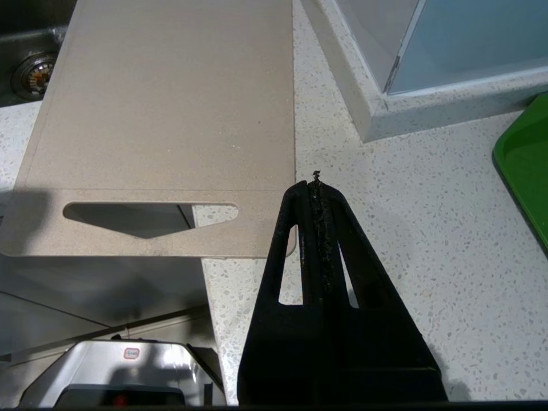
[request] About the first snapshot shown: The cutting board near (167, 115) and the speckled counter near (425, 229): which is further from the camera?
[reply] cutting board
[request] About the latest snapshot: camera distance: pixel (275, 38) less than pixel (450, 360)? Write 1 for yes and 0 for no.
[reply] 0
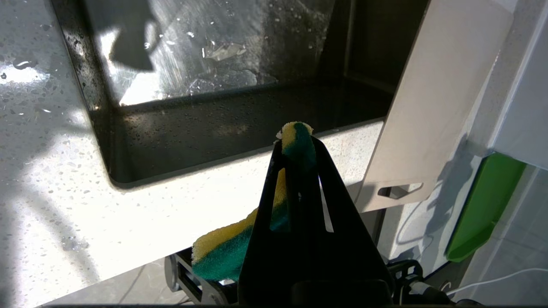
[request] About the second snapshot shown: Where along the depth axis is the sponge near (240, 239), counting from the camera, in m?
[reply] 0.123
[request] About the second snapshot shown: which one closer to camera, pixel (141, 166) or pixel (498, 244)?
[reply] pixel (141, 166)
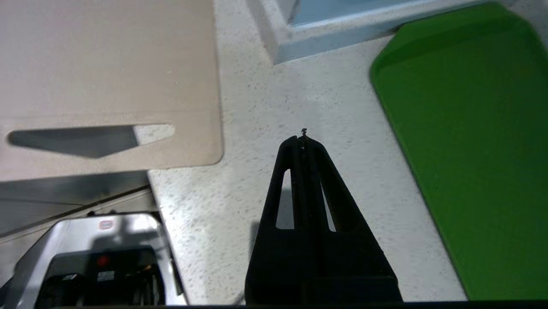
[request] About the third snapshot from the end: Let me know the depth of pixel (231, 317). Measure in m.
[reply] 0.278
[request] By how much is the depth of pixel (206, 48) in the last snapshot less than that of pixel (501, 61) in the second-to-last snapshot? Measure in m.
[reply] 0.225
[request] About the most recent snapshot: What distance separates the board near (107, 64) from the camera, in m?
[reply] 0.283
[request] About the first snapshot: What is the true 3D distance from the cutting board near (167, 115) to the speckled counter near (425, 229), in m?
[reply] 0.255
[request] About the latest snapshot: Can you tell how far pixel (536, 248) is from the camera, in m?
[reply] 0.309
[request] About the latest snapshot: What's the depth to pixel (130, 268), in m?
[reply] 0.784
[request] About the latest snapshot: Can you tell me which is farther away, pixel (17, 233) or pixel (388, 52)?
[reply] pixel (17, 233)
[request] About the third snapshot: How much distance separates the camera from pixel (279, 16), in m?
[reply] 0.291
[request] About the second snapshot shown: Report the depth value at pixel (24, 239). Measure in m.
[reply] 0.240
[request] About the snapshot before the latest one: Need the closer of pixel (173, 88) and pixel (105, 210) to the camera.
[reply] pixel (105, 210)
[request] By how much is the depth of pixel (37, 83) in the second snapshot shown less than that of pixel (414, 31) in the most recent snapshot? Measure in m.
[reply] 0.141
